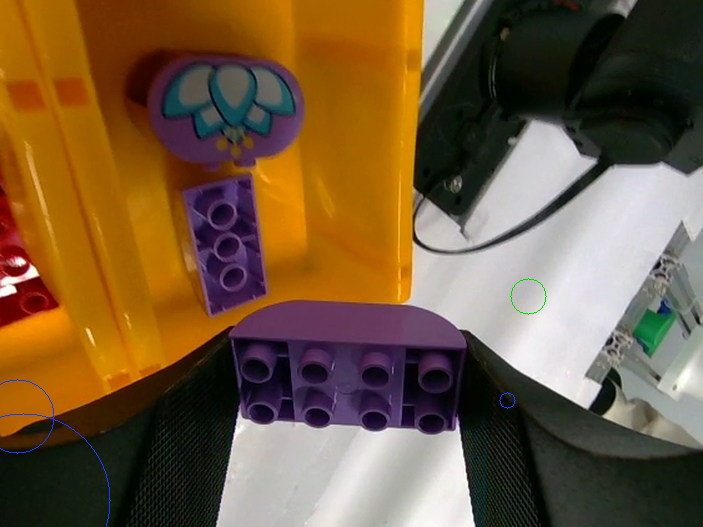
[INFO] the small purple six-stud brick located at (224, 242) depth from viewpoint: 225 mm
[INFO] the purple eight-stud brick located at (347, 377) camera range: 124 mm
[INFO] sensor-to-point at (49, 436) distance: 69 mm
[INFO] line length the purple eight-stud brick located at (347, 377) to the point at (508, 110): 236 mm
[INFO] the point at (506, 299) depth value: 445 mm
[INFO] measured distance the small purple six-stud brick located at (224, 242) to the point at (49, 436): 160 mm
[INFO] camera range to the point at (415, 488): 489 mm
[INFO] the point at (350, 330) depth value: 125 mm
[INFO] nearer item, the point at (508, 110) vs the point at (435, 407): the point at (435, 407)
